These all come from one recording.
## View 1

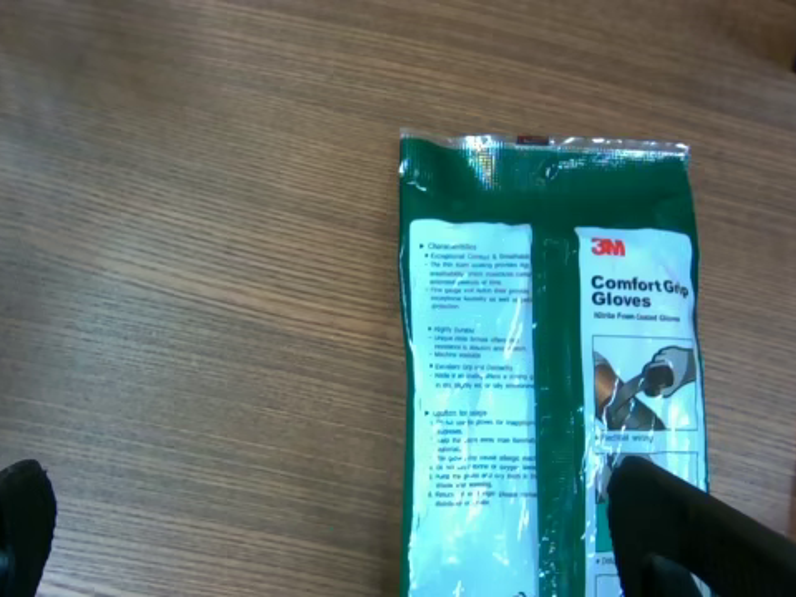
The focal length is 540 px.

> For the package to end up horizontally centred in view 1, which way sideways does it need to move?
left
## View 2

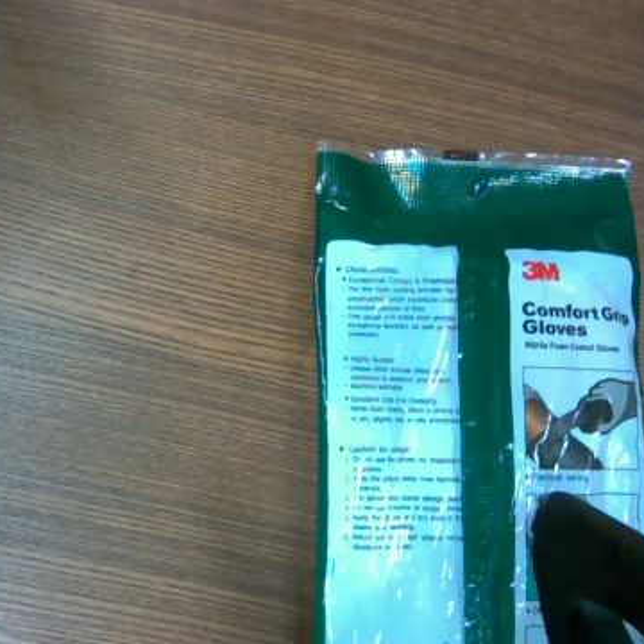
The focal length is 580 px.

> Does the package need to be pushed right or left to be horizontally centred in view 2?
left
